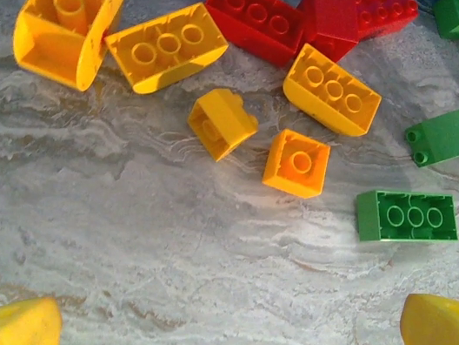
If the arm carries something sideways from the green brick at <389, 215> to the orange lego at <298, 158>, which direction does it move across the picture, right or left? Answer in JSON.
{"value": "left"}
Which side of the orange lego at <298, 158> is the inner side, facing the green brick at <389, 215>, in the image, left or right? Answer in JSON.
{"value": "right"}
